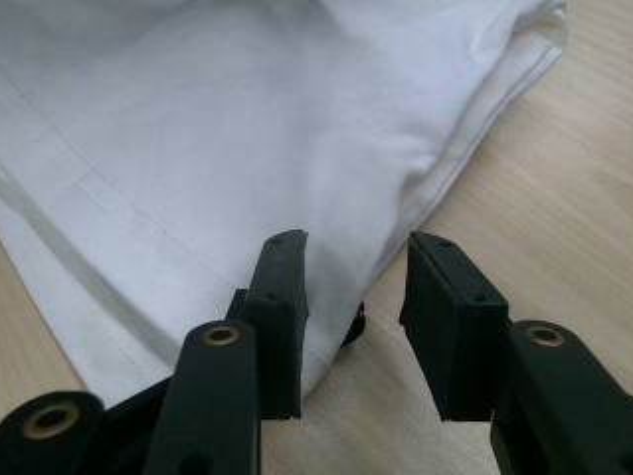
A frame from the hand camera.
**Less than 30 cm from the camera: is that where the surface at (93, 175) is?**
Yes.

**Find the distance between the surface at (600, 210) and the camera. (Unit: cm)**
15.2 cm, roughly.

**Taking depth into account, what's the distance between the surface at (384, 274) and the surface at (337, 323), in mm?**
It's about 23 mm.

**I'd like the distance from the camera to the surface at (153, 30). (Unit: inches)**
Around 6.6 in.

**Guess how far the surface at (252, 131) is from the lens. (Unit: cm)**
Its depth is about 14.3 cm.

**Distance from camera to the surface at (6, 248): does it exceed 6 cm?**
Yes.

